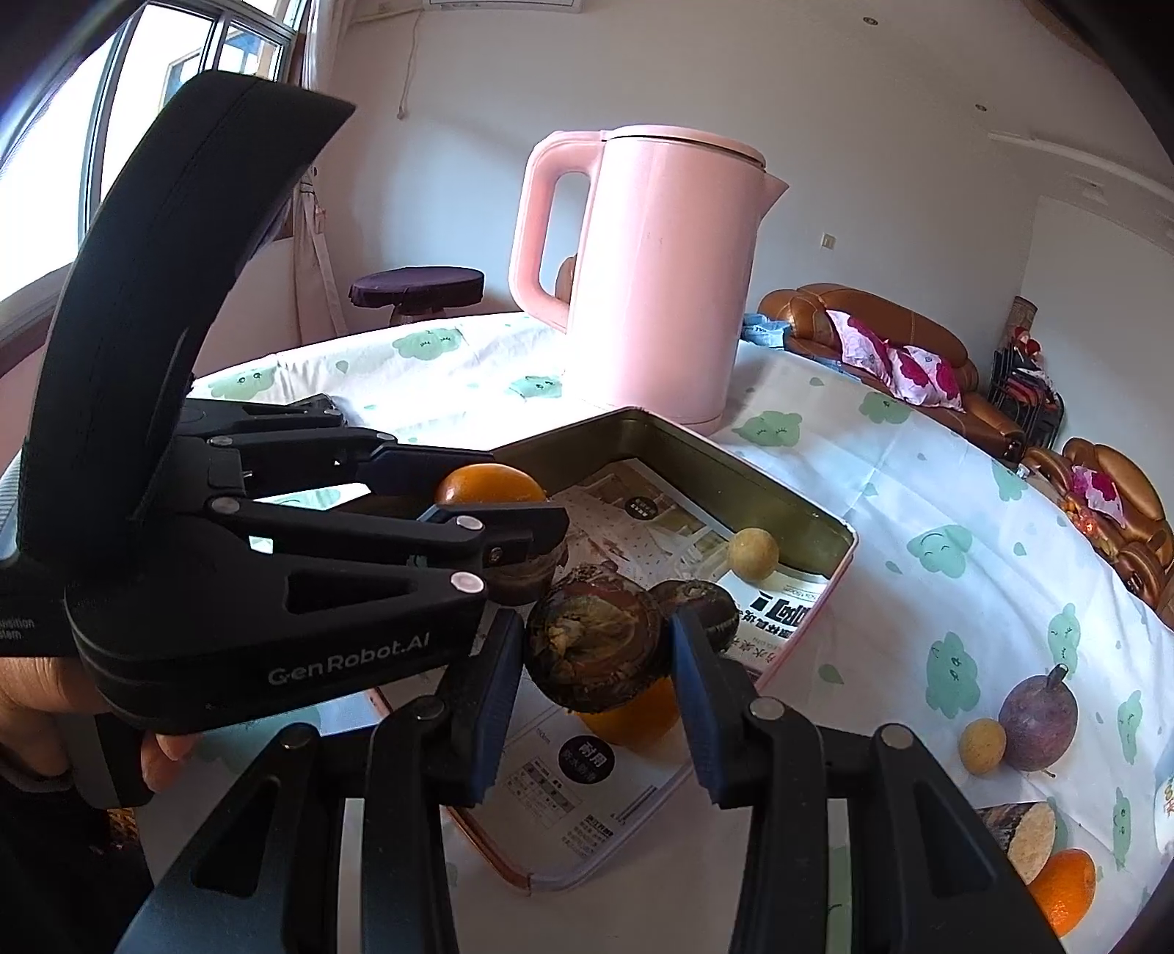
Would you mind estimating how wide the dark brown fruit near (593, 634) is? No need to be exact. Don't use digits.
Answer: Four centimetres
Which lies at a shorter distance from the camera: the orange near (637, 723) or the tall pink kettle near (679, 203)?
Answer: The orange
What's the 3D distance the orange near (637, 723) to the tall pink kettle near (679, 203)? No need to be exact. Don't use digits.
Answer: Twenty-nine centimetres
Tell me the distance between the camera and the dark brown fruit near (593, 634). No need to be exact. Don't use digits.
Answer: Eleven centimetres
